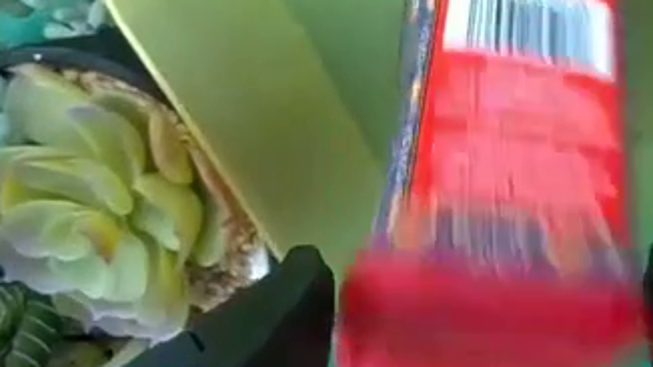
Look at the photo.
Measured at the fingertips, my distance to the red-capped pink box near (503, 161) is 2.3 cm.
